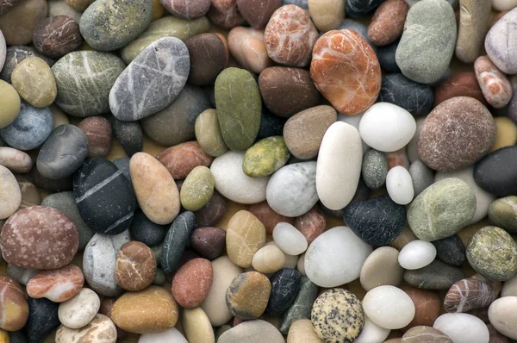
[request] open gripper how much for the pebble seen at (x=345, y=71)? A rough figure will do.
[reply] approximately 3 cm
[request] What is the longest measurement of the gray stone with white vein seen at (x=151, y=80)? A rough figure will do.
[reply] approximately 5 cm
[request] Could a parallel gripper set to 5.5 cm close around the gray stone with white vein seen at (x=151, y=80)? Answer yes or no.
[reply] yes
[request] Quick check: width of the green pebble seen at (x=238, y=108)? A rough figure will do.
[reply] approximately 2 cm
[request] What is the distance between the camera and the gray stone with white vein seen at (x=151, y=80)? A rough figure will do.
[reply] approximately 42 cm
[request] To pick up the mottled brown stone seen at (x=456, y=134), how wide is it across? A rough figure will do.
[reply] approximately 3 cm
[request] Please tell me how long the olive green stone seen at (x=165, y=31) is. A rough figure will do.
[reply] approximately 4 cm
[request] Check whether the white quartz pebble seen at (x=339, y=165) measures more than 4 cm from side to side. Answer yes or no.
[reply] no
